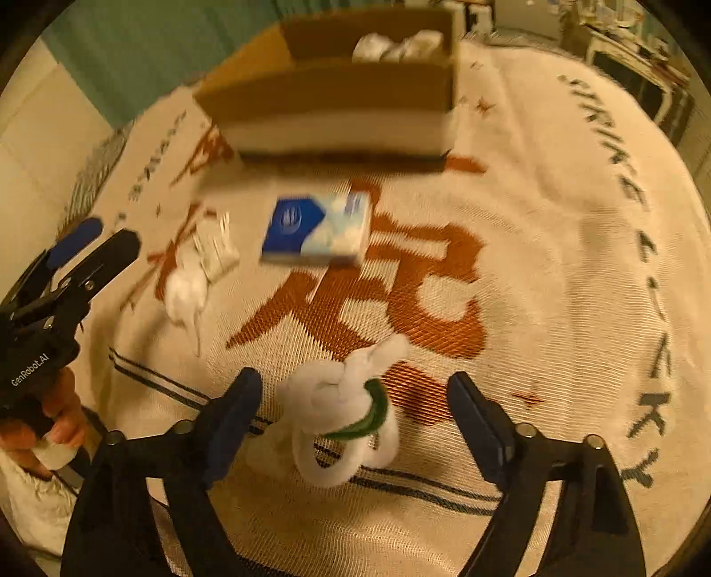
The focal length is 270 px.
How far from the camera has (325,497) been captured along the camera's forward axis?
13.2 cm

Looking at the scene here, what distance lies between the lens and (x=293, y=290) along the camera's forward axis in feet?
0.592

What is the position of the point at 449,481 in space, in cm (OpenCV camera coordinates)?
(5.3, 10.4, 12.3)

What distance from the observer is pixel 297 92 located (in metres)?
0.153

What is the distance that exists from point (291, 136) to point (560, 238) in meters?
0.231

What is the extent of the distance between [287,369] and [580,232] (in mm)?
236

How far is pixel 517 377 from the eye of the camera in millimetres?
131

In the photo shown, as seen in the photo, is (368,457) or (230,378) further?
(230,378)

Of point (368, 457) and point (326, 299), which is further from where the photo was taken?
point (326, 299)

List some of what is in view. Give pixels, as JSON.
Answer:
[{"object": "green ring", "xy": [380, 408]}]

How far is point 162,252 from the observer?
270 mm

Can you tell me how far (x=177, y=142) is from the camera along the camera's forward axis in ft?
1.169

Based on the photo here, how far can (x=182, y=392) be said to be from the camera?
0.171m

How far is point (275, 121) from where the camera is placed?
0.602 feet

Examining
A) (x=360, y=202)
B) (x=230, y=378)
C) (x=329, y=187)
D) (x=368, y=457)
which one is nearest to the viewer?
(x=368, y=457)

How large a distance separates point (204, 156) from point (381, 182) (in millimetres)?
268

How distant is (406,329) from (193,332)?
0.157 meters

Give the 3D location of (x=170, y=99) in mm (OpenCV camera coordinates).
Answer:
(-473, -512, 442)
